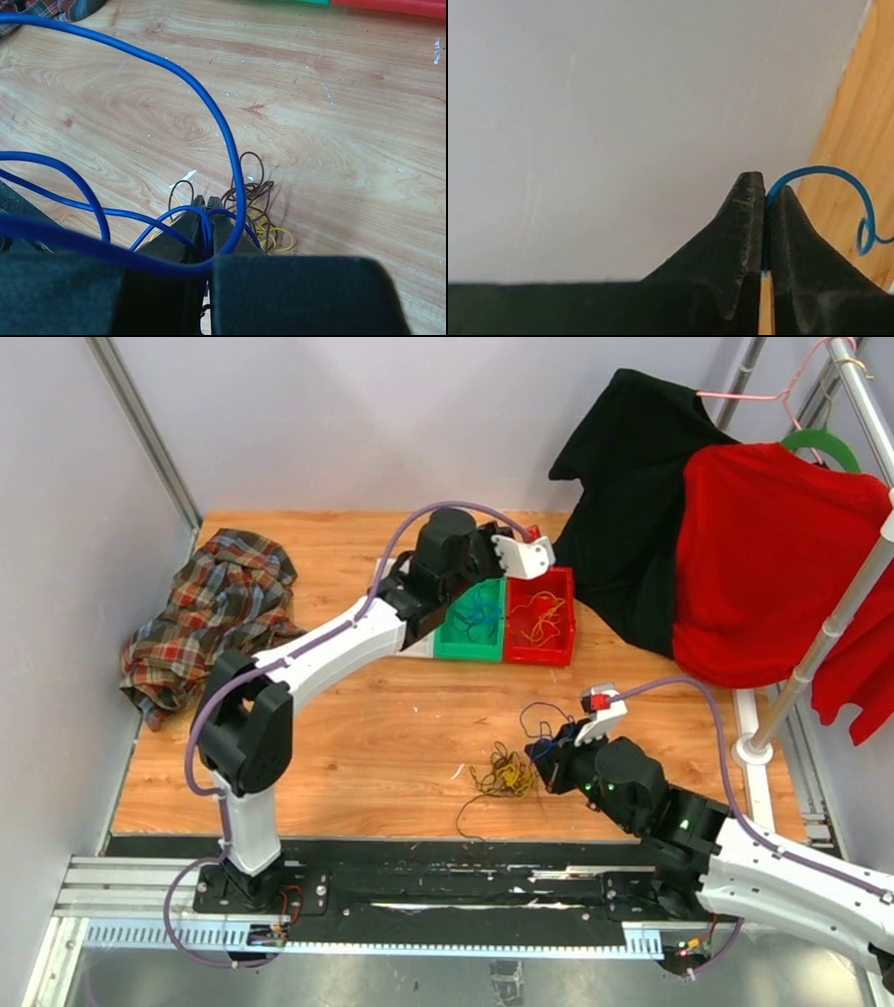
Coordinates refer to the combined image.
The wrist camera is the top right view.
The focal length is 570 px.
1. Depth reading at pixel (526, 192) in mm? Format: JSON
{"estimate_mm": 462}
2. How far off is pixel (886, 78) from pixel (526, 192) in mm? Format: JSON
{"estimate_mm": 300}
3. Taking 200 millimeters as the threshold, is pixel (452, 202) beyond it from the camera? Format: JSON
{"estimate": true}
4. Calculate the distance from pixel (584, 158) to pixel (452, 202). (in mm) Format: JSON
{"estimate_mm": 97}
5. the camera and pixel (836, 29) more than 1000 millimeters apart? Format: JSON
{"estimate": false}
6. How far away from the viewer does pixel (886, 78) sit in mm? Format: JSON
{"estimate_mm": 451}
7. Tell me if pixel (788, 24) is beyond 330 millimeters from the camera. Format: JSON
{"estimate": true}
